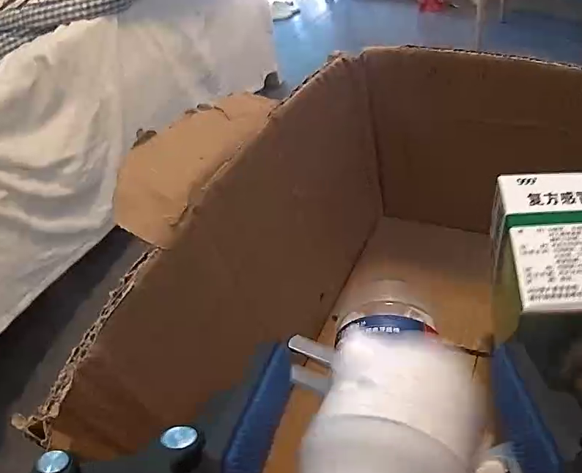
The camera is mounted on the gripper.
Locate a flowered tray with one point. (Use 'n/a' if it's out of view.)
n/a
Tell me how far into the scene the point at (72, 299) sits, measured from the camera. (Unit: millimeters)
1089mm
Quick one: depth of the point at (443, 328) (millimeters)?
276mm
What's the z-distance of the open cardboard box at (289, 203) from the camera (millimeters)? (Use 'n/a' if it's out of view.)
244mm
